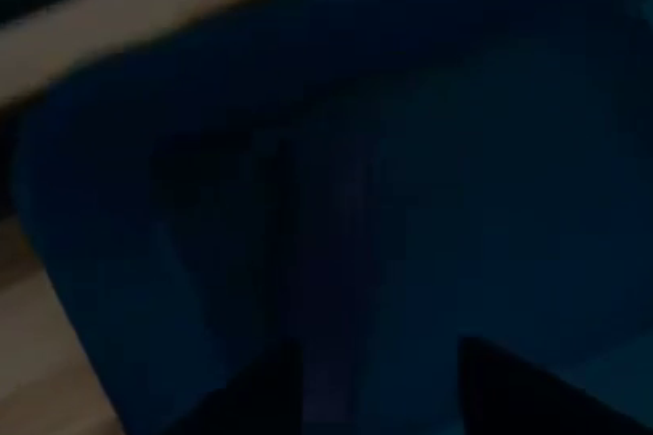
* **the dim purplish bar seen at (x=332, y=325) distance (gripper tips) (meters):** 0.047
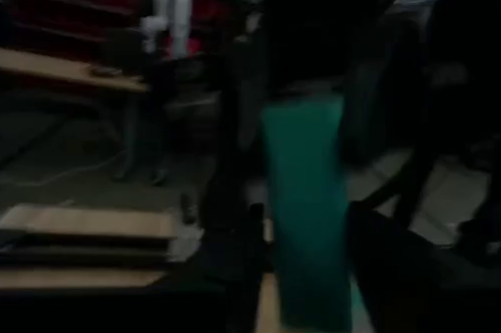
* **the cyan block seen at (x=305, y=218) distance (gripper tips) (meters):** 0.011
